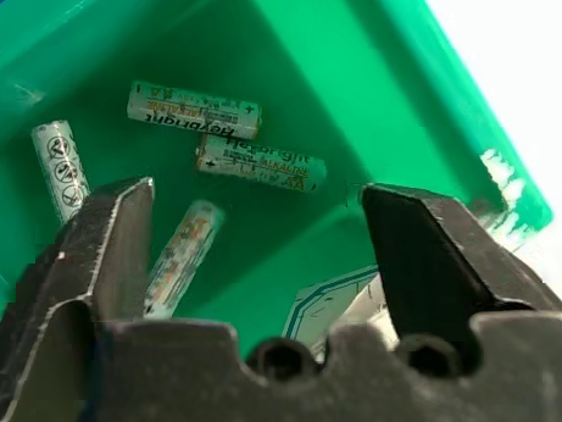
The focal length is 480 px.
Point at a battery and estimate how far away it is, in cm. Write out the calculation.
Pixel: (159, 105)
Opposite edges: (130, 99), (260, 124)
Apparent size = √((260 - 130)² + (124 - 99)²) = 132 px
Real size ≈ 4.6 cm
Distance from the camera = focal length · real size / apparent size = 480 · 4.6 / 132 = 16.7 cm
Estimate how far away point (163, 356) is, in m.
0.05
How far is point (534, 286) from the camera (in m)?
0.06
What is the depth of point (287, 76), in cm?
17.9
